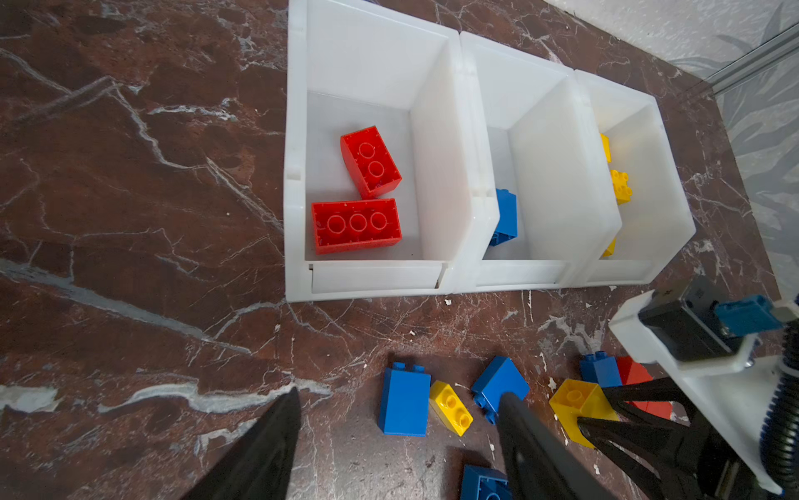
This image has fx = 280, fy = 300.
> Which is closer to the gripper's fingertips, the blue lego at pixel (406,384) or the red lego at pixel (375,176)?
the blue lego
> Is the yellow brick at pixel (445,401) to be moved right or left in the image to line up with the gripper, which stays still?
left
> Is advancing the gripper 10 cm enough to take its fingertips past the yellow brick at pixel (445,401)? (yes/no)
yes
